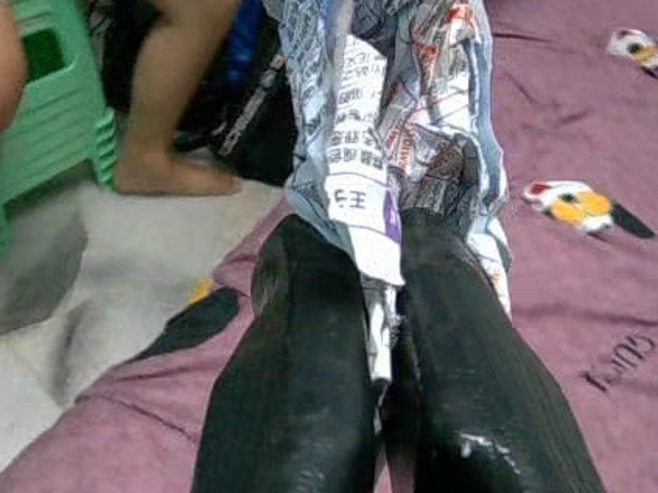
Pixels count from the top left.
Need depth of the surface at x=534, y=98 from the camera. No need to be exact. 0.85 meters.
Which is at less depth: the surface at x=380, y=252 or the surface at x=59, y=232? The surface at x=380, y=252.
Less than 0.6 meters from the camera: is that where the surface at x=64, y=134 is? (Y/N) N.
